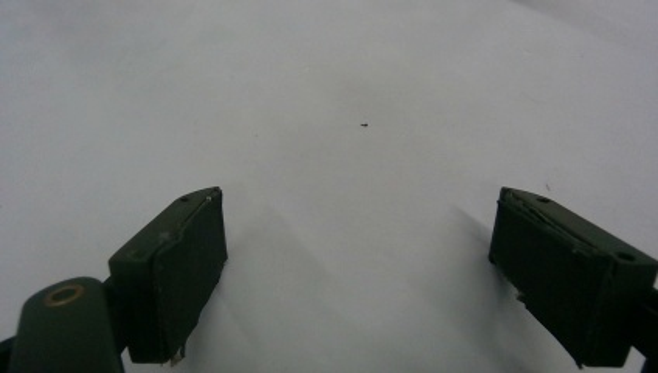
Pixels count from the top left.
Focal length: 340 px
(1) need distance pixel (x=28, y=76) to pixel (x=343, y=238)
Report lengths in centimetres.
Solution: 14.6
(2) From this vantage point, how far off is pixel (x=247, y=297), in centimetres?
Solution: 9.6
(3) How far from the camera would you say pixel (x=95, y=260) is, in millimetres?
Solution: 101
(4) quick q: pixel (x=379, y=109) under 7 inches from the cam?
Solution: Yes.
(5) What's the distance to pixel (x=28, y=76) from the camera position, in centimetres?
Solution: 13.8
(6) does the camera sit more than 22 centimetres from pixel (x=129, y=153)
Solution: No.
